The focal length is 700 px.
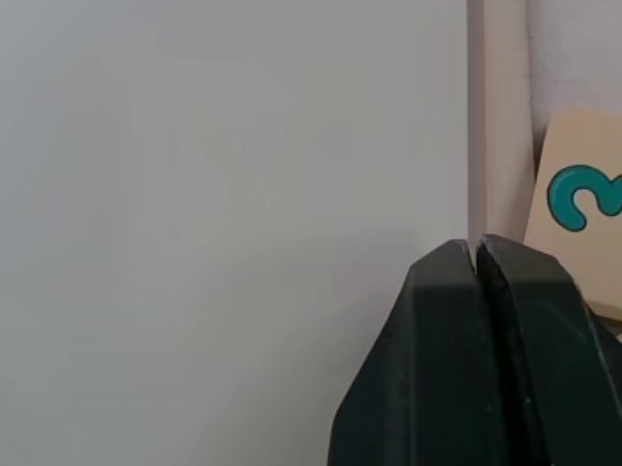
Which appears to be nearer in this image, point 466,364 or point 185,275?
point 466,364

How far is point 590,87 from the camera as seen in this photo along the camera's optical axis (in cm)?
12.0

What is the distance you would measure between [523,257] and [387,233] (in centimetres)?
3.4

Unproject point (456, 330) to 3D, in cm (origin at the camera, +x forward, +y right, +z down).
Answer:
(7.2, 1.5, 1.0)

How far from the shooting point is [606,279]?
4.18 inches

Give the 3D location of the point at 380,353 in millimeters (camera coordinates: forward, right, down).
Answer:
(73, 7, 12)

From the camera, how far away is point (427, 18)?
0.131 metres

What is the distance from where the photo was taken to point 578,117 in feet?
0.382

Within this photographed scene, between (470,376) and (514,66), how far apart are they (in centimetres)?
7.6

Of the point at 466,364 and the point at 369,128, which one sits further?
the point at 369,128

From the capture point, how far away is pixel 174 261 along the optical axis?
0.125m

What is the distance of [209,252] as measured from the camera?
4.90 inches

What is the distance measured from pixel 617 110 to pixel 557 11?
0.024 m

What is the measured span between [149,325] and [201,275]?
0.012 m

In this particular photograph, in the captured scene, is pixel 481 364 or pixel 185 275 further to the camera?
pixel 185 275

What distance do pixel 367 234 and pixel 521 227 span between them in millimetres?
26

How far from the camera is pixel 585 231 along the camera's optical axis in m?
0.109

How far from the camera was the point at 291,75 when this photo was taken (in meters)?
0.133

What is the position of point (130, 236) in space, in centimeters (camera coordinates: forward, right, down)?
(12.8, -3.1, 0.0)

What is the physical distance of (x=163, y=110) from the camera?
0.444ft
